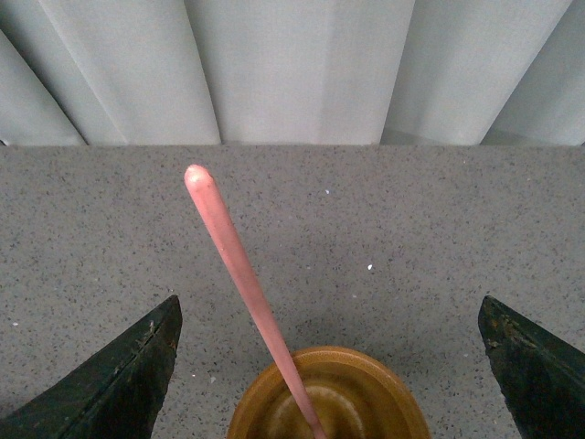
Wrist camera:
Measured from the camera, pixel x=27, y=181 is 350 mm away.
Of pixel x=101, y=380 and pixel x=228, y=70, the lower depth value goes to pixel x=101, y=380.
From the viewpoint of this photo, pixel x=59, y=351 is 276 mm away.
From pixel x=101, y=380 to pixel x=22, y=96 it is 342 mm.
The image puts pixel x=308, y=337 at a depth of 281 mm.
